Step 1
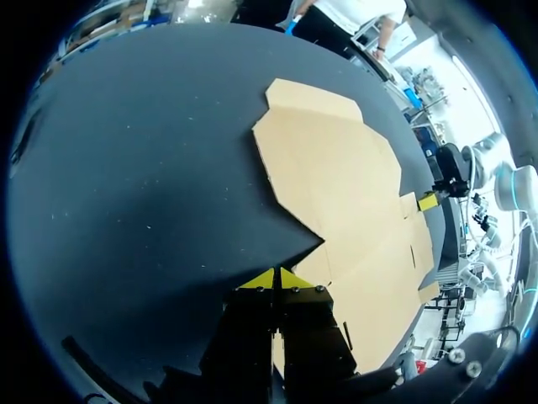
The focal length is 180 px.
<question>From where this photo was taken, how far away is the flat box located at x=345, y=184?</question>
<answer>7.0 in</answer>
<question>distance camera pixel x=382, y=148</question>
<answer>9.9 in</answer>
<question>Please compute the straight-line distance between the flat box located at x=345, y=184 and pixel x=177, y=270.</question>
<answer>6.8 in</answer>
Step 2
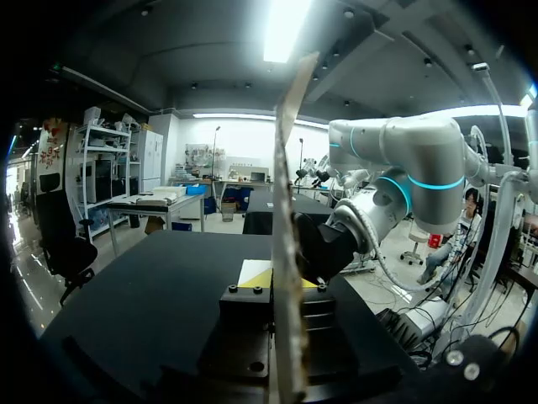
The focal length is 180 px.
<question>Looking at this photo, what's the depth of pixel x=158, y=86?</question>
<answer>106.0 in</answer>
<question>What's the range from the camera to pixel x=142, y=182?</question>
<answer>109.1 in</answer>
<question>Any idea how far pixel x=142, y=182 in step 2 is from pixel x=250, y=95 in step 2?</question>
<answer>128.7 in</answer>
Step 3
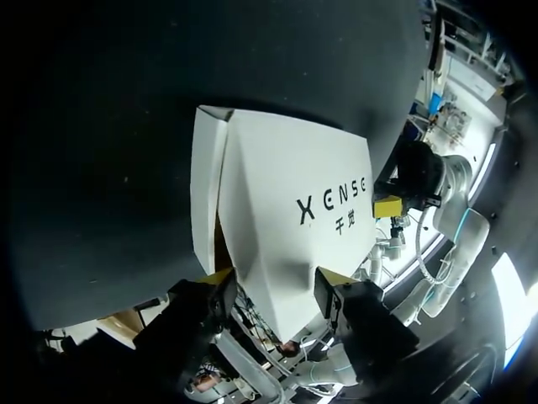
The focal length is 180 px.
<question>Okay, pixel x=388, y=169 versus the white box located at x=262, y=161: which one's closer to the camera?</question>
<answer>the white box located at x=262, y=161</answer>
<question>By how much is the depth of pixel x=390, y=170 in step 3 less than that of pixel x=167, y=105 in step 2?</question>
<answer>97.1 in</answer>
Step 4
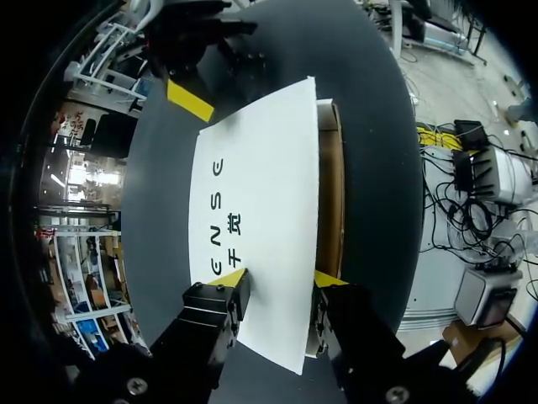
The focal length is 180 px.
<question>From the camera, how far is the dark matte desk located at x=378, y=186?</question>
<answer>5.2 in</answer>
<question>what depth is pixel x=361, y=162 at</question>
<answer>5.5 in</answer>
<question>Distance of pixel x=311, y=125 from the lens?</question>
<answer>3.6 in</answer>
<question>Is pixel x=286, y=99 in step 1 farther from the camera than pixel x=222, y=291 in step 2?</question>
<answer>no</answer>
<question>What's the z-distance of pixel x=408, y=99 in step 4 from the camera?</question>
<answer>4.5 in</answer>
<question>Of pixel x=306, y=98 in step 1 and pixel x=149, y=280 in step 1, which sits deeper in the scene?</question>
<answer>pixel x=306, y=98 in step 1</answer>
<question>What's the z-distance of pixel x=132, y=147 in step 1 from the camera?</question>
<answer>3.7 in</answer>
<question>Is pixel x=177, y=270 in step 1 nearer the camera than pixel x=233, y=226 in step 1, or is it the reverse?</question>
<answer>pixel x=177, y=270 in step 1</answer>
